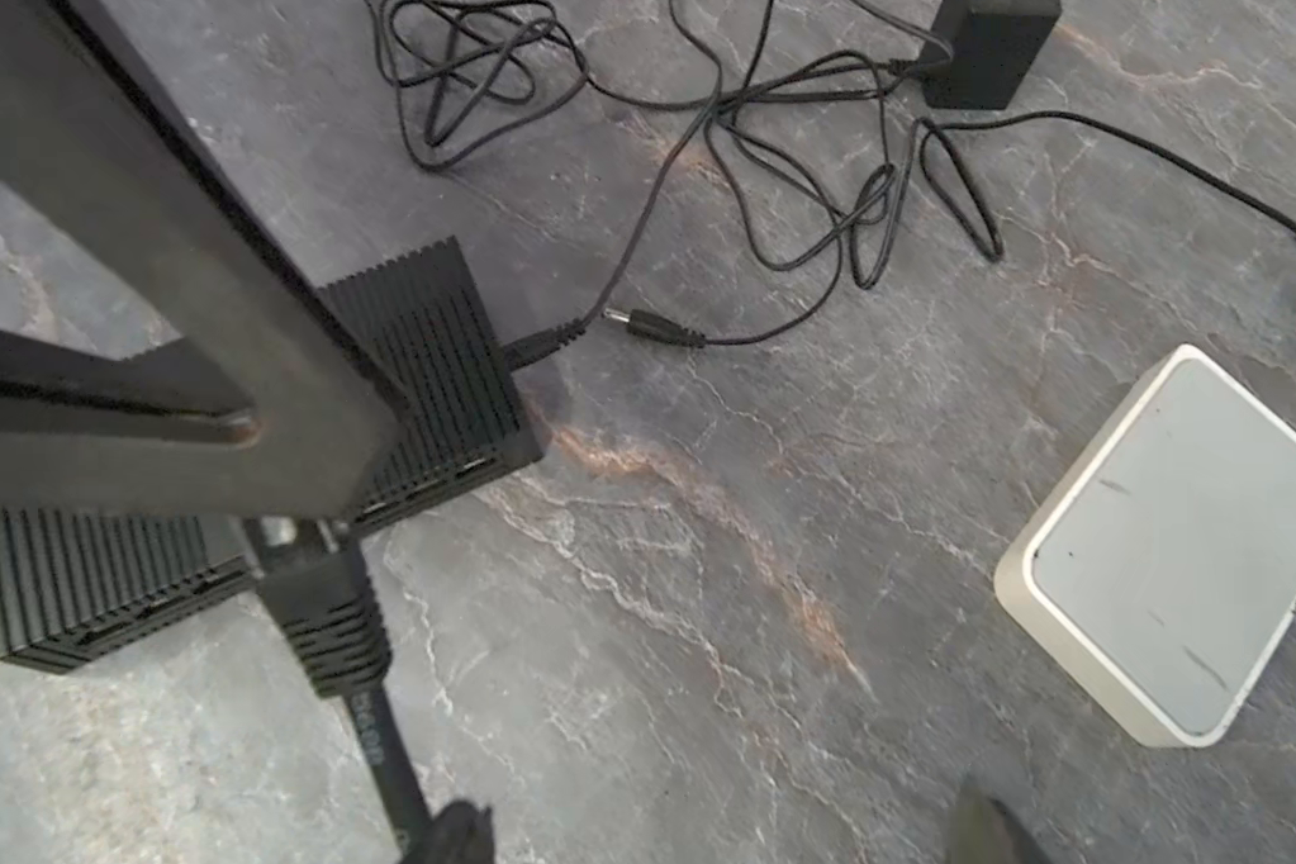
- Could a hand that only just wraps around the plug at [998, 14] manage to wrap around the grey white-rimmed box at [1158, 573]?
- No
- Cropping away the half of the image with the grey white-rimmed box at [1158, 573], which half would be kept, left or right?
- Left
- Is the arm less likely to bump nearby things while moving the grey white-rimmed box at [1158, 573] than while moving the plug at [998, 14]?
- No
